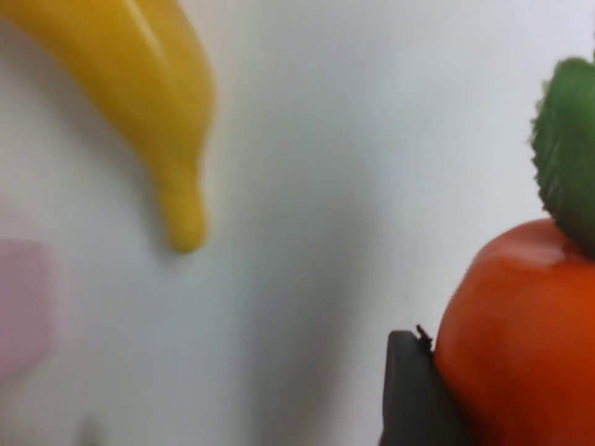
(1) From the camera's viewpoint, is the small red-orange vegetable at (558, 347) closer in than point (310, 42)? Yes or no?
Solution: yes
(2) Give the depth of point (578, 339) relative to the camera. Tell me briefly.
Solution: Roughly 7.4 cm.
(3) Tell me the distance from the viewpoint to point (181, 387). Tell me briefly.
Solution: Its depth is about 17.7 cm.
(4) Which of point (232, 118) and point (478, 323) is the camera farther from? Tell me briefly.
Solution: Point (232, 118) lies farther out.
